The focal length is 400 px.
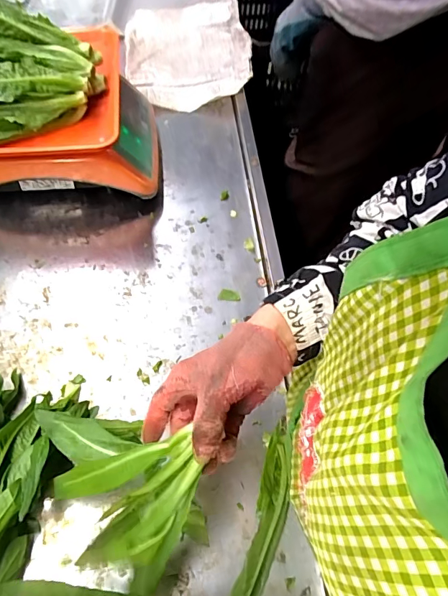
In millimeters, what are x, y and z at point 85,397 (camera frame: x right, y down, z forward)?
(-164, 119, 450)

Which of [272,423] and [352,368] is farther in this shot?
[272,423]

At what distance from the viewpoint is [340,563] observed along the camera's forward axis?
195mm

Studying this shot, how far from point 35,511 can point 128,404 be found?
0.484 ft

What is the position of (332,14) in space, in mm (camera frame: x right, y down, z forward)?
(142, -375, 608)

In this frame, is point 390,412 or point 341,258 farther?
point 341,258

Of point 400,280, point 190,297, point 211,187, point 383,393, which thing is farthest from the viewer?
point 211,187

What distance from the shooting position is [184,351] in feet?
1.64

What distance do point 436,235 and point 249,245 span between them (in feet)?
1.34

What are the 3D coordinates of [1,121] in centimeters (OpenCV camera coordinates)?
(-27.0, -21.0, 48.9)

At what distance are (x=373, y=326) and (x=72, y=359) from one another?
36.6cm

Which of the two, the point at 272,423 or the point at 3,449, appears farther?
the point at 272,423

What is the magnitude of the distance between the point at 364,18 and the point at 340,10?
0.124ft

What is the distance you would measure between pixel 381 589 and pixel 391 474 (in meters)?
0.06

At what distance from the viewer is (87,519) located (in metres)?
0.38

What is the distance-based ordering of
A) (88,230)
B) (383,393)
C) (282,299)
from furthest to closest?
(88,230) → (282,299) → (383,393)

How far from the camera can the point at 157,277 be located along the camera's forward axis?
0.56 meters

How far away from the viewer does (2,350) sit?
0.47m

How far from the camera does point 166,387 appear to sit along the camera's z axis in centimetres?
35.3

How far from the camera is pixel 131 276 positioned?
55.9 centimetres

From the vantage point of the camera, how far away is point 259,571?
361 mm

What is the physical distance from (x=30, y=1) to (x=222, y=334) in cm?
89.0

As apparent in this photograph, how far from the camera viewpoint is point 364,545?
0.18 meters
